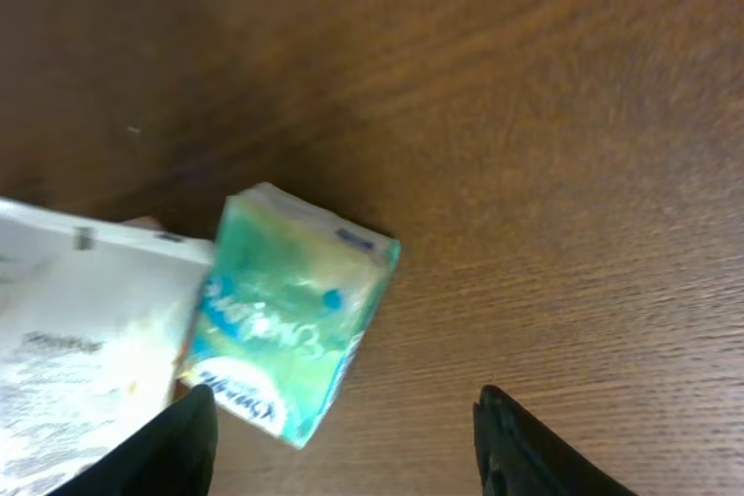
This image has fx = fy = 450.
Centering the tool tip on the packet at (296, 283) calls for a sideways translation of 0.5 inches left.
Aligning the fingers with the packet at (296, 283), as seen in the wrist camera, takes a vertical move of 0.3 inches up.
The forward distance from the fingertips along the approach axis to the packet at (296, 283) is 1.6 inches.
